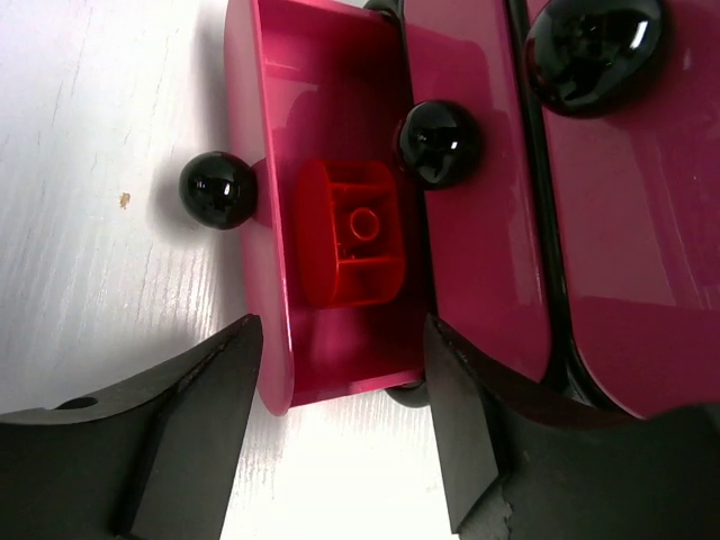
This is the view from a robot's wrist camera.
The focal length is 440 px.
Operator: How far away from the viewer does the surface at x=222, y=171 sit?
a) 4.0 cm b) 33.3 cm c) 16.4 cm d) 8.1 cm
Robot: c
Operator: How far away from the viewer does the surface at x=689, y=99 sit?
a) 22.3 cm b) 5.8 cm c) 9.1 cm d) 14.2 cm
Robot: c
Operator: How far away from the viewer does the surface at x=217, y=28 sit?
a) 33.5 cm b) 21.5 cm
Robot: b
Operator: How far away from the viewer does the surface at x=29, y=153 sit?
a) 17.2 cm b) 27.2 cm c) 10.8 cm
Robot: a
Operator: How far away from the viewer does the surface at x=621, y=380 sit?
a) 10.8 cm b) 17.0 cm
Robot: a
